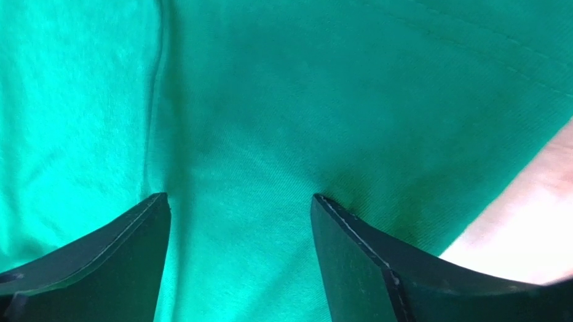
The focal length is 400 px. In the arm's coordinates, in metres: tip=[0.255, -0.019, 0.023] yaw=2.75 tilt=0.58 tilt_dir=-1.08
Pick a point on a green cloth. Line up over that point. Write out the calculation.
Green cloth: pixel (237, 72)
Where the gripper would land: (259, 186)
Offset right in the picture ≈ -0.008 m
Offset up in the picture ≈ 0.045 m
Picture right, in the arm's axes = (cos(yaw), sin(yaw)) = (cos(2.75), sin(2.75)) = (-0.924, 0.382)
Picture up, in the arm's axes = (-sin(yaw), cos(yaw)) = (-0.382, -0.924)
Move = offset right × picture right + offset up × picture up = -0.008 × (-0.924, 0.382) + 0.045 × (-0.382, -0.924) = (-0.010, -0.045) m
Goal = tip + move = (0.255, -0.019) + (-0.010, -0.045) = (0.245, -0.064) m
Length of the move = √((-0.010)² + (-0.045)²) = 0.046 m
Lined up already (within 0.02 m)? 0.046 ≥ 0.02, so no
